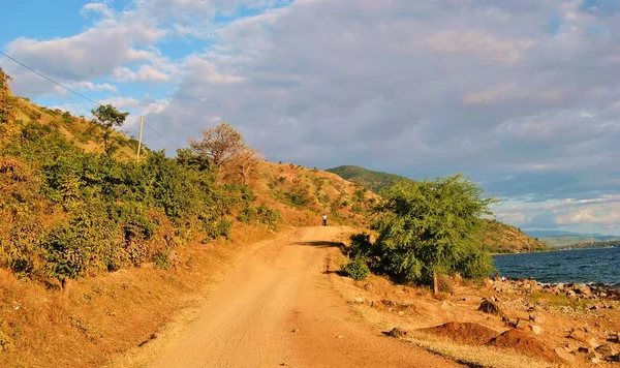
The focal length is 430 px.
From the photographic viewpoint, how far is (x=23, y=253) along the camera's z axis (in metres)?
13.7

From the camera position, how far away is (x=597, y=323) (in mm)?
23531

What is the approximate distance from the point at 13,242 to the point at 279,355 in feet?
30.0

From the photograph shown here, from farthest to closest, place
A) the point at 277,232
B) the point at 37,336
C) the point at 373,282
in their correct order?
1. the point at 277,232
2. the point at 373,282
3. the point at 37,336

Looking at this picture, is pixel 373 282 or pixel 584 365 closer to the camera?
pixel 584 365

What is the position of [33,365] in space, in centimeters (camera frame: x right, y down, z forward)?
(-656, 430, 1017)

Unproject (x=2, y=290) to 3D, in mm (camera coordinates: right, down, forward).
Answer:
(-8904, 3098, 12422)

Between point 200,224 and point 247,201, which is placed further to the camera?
point 247,201

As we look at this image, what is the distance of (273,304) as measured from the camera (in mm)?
19375

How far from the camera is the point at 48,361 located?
10625mm

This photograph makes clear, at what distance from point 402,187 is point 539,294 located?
1606cm

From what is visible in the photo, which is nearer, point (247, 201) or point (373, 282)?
point (373, 282)

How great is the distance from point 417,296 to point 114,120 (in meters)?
37.4

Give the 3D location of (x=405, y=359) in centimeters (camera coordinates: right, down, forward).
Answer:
(258, 473, 1159)

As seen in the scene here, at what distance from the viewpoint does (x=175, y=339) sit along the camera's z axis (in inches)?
545

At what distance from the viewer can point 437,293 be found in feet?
90.3

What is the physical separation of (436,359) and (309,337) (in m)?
4.46

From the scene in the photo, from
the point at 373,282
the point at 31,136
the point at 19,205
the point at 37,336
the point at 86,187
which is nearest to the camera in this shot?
the point at 37,336

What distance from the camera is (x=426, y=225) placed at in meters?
27.2

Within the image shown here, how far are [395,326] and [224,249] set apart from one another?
16.6m

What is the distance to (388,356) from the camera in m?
12.0

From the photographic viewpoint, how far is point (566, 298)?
1308 inches

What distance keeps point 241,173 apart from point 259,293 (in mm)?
41956
